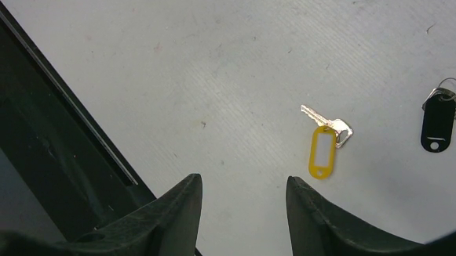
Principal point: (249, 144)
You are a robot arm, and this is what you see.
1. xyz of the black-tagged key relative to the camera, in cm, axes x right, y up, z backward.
(15.7, 3.1, -25.1)
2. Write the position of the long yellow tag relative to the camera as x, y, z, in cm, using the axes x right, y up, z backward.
(6.6, -1.5, -27.9)
